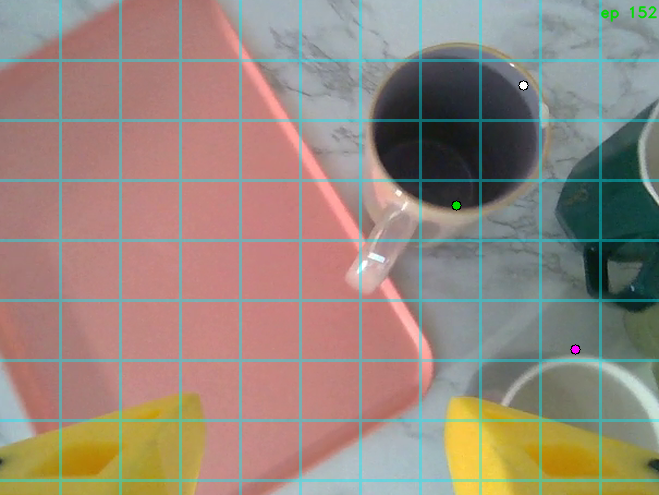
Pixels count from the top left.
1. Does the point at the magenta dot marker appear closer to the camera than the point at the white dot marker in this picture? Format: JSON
{"answer": false}
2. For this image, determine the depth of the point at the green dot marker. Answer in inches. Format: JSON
{"answer_in": 12.2}
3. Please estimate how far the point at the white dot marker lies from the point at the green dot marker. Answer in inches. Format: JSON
{"answer_in": 4.5}
